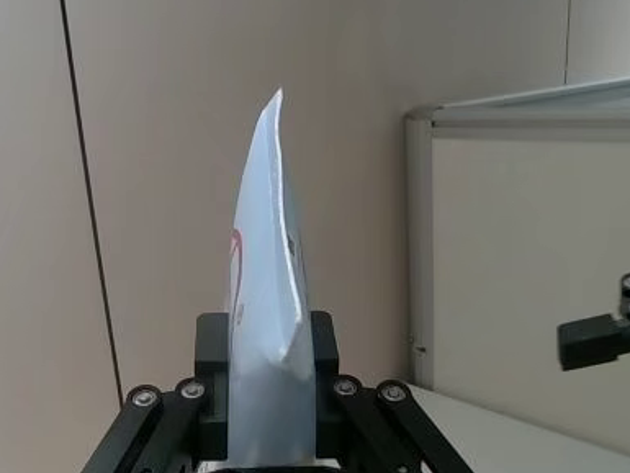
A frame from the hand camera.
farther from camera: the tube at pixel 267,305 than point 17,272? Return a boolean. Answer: False
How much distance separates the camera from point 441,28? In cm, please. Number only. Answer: 84.6
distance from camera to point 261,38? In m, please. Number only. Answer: 0.604
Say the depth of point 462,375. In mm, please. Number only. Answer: 867
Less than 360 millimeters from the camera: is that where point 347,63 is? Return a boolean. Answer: False
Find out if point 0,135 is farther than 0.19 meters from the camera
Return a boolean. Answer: True
